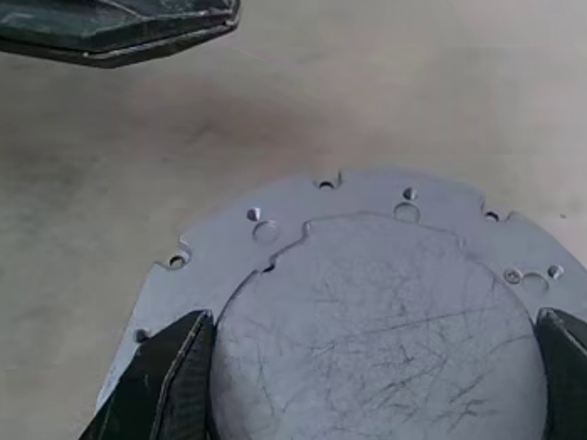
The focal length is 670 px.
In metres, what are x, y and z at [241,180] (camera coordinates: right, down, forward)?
(-0.013, -0.010, 0.165)

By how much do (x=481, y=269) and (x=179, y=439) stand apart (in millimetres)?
58

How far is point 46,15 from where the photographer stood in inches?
4.67

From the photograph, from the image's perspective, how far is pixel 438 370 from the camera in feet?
0.328

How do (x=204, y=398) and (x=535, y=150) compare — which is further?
(x=535, y=150)

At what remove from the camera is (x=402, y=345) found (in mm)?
103

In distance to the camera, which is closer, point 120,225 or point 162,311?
point 162,311

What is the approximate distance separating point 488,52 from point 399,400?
12.4 centimetres

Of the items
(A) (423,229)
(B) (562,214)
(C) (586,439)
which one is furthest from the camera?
(B) (562,214)

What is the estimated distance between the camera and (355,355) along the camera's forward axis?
10.2 centimetres

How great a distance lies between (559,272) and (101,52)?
90 millimetres

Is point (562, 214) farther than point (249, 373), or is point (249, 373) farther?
point (562, 214)

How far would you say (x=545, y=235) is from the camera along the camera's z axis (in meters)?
0.118

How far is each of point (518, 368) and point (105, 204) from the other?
0.104m

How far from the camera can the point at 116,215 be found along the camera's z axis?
16.0 cm

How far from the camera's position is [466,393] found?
0.098 m

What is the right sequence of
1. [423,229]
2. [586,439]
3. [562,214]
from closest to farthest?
[586,439] < [423,229] < [562,214]

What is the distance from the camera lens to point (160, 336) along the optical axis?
0.307 feet

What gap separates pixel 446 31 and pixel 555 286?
0.349 feet

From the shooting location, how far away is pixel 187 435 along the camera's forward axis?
0.282ft

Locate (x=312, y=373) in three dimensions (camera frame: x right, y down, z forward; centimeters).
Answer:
(0.3, 2.3, 10.1)

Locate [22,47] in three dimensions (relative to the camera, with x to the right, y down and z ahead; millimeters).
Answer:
(-52, -33, 128)
